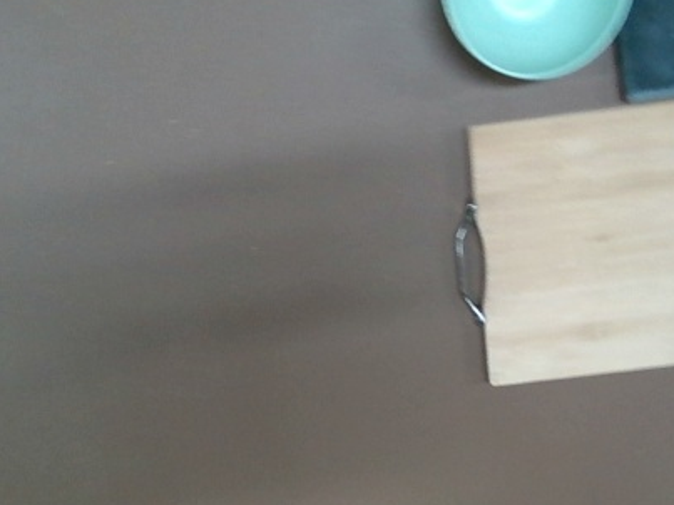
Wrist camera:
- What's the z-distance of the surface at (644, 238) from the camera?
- 53.7 cm
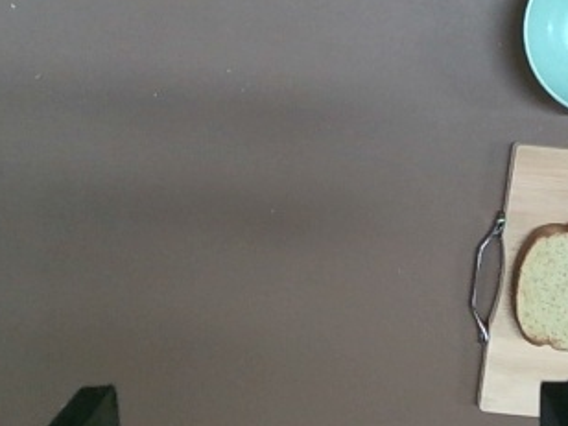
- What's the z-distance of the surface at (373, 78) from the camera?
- 57.3 cm
